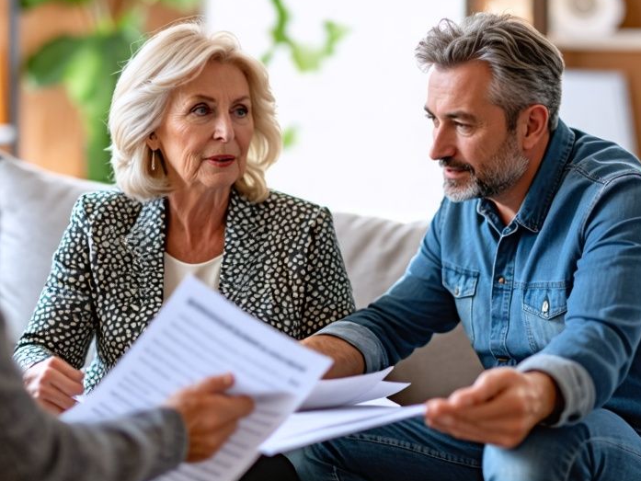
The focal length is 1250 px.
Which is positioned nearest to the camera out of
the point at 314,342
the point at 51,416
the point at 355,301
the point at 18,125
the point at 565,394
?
the point at 51,416

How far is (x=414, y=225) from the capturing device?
2.45m

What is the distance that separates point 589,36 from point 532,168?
2429 mm

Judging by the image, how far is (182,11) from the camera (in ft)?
17.3

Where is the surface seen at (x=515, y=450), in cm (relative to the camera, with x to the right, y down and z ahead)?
(25, 26, 161)

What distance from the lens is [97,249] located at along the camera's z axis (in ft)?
7.03

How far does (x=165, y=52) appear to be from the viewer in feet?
7.15

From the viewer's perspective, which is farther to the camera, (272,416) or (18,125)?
(18,125)

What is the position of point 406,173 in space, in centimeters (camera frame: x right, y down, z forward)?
(33, -26, 480)

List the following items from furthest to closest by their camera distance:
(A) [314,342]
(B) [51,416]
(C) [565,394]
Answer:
(A) [314,342] > (C) [565,394] > (B) [51,416]

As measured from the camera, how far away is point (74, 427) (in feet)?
4.00

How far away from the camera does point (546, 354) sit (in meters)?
1.60

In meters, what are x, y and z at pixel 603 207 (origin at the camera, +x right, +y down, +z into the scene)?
(0.39, -0.05, 1.77)

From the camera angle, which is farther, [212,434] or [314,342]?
[314,342]

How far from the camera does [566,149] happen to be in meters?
1.90

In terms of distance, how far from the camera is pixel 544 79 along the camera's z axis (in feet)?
6.18

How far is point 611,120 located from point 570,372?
8.95ft

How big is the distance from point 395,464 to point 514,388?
1.51 ft

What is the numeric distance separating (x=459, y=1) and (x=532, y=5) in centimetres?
62

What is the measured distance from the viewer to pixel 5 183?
8.63 ft

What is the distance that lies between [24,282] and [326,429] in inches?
46.4

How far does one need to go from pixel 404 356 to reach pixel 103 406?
83 centimetres

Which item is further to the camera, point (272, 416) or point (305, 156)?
point (305, 156)
